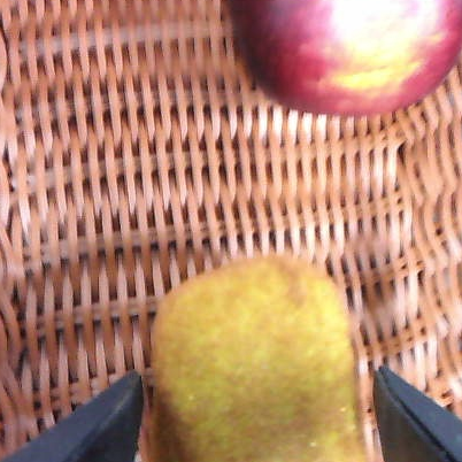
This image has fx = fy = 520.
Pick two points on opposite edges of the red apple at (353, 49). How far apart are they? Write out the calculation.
Physical size ≈ 6.3 cm
Opposite edges: (238, 49), (460, 49)
Apparent size = 460 − 238 = 222 px
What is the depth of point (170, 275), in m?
0.163
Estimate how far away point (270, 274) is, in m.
0.121
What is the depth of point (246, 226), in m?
0.171
